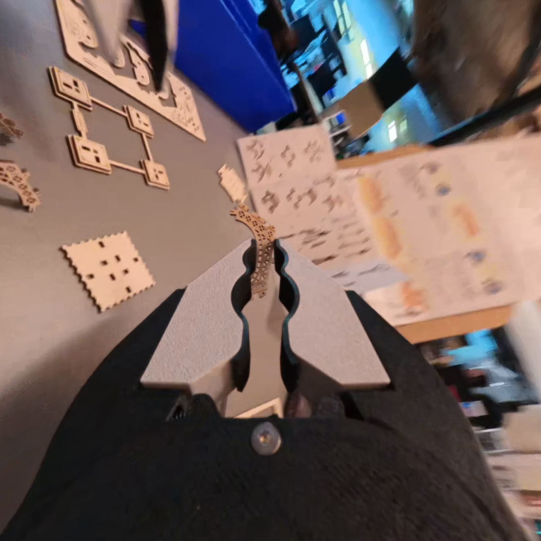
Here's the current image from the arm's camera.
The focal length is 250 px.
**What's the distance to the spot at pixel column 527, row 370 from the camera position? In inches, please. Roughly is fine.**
It's about 198 inches away.

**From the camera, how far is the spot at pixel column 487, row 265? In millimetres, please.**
Maybe 396 millimetres.

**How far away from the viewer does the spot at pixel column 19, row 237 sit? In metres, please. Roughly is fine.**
The depth is 0.14 metres.

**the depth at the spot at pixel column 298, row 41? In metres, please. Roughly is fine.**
Roughly 2.96 metres from the viewpoint.

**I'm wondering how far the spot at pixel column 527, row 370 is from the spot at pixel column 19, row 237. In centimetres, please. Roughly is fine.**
It's about 732 centimetres.

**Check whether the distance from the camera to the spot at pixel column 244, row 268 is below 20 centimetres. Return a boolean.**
true

